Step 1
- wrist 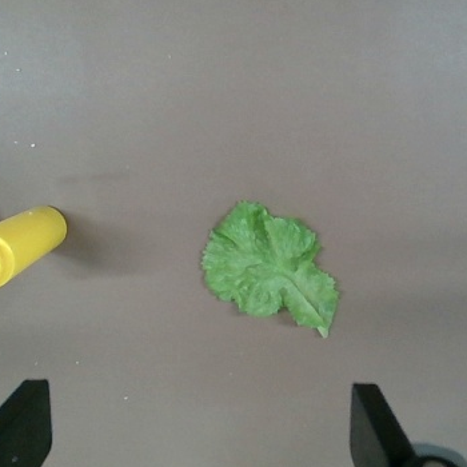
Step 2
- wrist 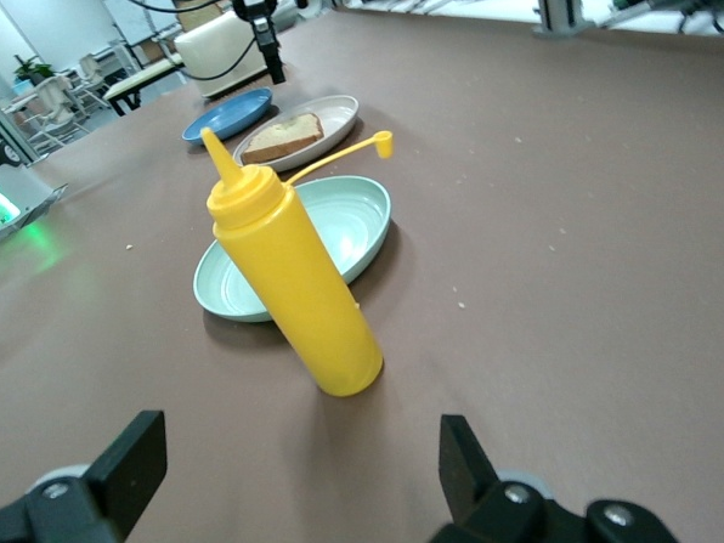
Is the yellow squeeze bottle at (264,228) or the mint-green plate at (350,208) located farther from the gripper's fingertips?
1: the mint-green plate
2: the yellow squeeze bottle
1: the mint-green plate
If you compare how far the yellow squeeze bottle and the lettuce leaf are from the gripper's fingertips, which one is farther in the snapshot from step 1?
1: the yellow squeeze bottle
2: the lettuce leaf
2: the lettuce leaf
